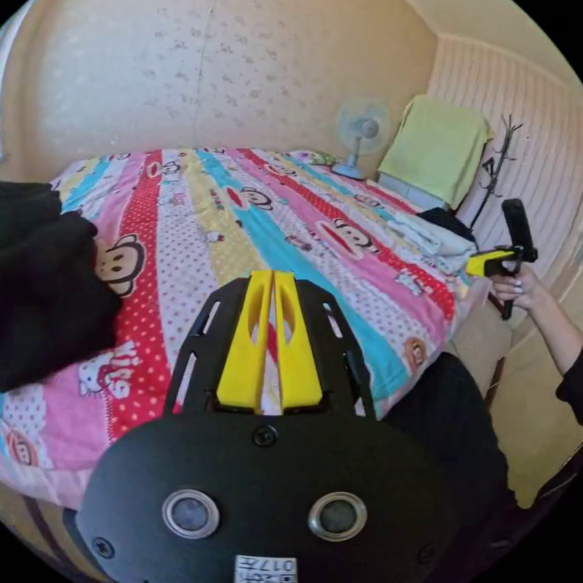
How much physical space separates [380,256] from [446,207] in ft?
5.911

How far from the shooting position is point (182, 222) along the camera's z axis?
46.4 centimetres

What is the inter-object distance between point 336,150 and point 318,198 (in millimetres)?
1214

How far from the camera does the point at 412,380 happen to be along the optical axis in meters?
0.310

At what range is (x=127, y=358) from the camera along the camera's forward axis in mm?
222

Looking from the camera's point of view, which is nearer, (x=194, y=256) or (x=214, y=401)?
(x=214, y=401)

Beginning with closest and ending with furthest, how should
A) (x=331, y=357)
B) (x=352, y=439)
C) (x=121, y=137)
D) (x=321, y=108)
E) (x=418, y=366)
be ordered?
(x=352, y=439) < (x=331, y=357) < (x=418, y=366) < (x=121, y=137) < (x=321, y=108)

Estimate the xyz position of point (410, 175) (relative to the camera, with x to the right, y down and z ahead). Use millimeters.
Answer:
(1288, -1186, 1760)

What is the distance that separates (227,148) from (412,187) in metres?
1.845

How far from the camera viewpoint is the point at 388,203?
3.378 ft

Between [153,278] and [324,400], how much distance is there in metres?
0.380

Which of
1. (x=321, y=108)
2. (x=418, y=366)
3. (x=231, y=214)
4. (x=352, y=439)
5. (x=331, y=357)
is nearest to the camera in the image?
(x=352, y=439)

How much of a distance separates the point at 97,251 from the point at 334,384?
21.19 inches

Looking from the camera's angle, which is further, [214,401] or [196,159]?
[196,159]

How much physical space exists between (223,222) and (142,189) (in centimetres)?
42.1

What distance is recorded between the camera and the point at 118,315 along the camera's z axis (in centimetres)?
25.9

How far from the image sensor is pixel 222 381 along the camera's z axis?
0.066m

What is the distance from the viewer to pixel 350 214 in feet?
2.529

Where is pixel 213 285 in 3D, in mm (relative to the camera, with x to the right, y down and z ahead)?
(-138, -10, 346)

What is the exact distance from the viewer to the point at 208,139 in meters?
1.095

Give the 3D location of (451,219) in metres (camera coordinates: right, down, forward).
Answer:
(0.811, -0.339, 0.811)

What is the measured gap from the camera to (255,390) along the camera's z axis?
65mm

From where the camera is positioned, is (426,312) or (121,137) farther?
(121,137)
